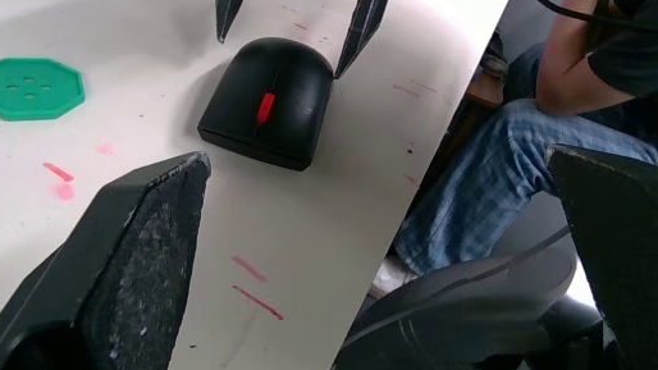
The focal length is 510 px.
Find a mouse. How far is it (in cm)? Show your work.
Pixel: (264, 114)
Edges: (219, 82), (324, 115)
Apparent span = √((324 - 219)² + (115 - 82)²) = 110 px
Actual span ≈ 5.6 cm
Distance from the camera = focal length · actual span / apparent span = 510 · 5.6 / 110 = 26.0 cm
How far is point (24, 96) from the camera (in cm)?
23.1
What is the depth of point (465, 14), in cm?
53.0
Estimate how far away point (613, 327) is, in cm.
8.0
